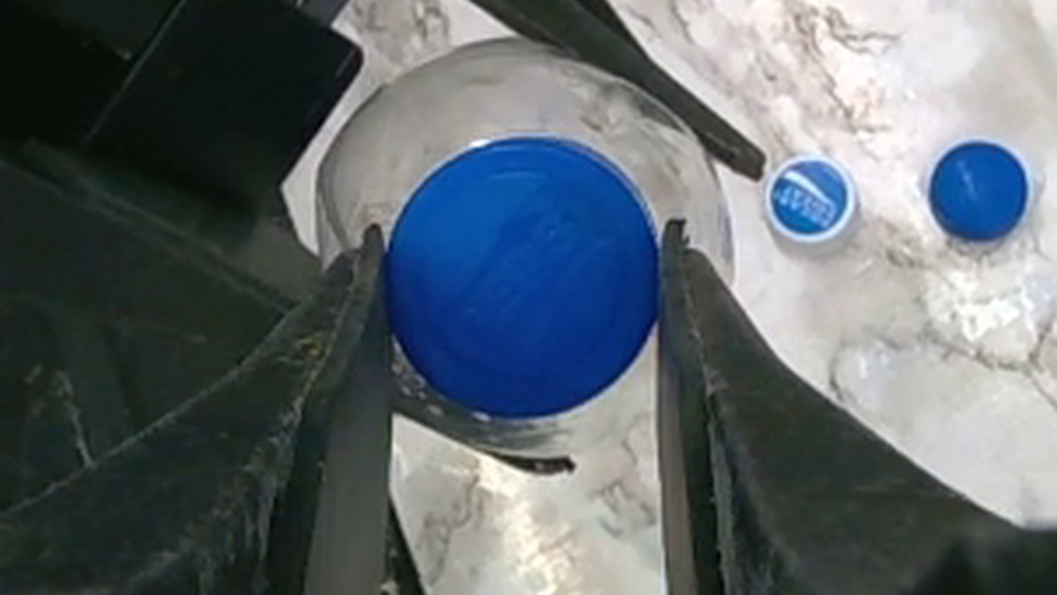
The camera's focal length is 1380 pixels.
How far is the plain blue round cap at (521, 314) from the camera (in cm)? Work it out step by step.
Actual size ≈ 2.9 cm
Opposite edges: (521, 138), (521, 418)
Size in pixels = 418 − 138 = 280 px
Distance from the camera = focal length × actual size / size in pixels = 1380 × 2.9 / 280 = 14.3 cm
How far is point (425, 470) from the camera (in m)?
0.45
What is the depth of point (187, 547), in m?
0.07
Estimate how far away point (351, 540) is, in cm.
10.3
